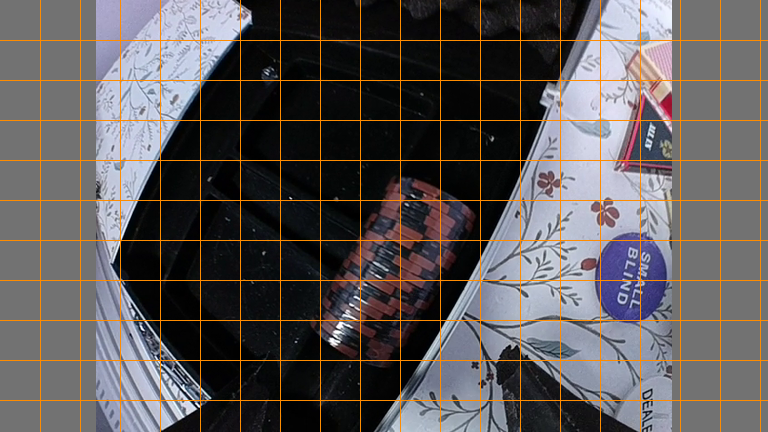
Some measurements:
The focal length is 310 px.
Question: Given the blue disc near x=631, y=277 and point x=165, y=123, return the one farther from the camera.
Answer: Farther: point x=165, y=123

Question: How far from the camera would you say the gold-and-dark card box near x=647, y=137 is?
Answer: Somewhere near 12.9 cm.

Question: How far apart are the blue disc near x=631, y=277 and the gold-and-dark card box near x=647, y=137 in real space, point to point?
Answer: I'd say 8.1 cm.

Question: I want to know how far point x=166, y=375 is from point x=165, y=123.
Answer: 20.8 cm or so.

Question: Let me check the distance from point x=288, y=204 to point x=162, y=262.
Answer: Straight line: 10.8 cm.

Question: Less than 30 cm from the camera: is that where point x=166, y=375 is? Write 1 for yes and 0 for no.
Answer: 1

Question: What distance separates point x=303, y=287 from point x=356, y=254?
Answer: About 5.0 cm apart.

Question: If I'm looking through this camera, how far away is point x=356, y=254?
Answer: About 11.2 cm from the camera.

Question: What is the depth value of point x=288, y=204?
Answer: It's roughly 15.7 cm from the lens.

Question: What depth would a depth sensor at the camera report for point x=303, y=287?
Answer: 14.6 cm from the camera.

